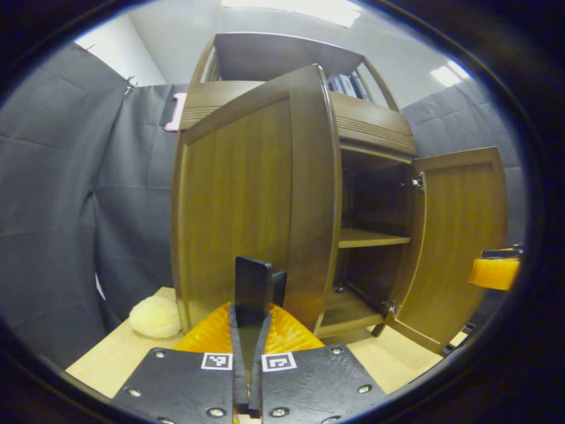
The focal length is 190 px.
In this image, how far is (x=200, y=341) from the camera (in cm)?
6.6

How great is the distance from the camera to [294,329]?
0.085m

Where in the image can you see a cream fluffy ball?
(155, 317)

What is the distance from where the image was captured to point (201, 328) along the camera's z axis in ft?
0.261

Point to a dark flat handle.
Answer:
(253, 288)

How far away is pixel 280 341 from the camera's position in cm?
7.4

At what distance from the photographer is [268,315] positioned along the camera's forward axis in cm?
9.6

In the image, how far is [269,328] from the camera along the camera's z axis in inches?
3.36

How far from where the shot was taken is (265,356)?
0.190ft
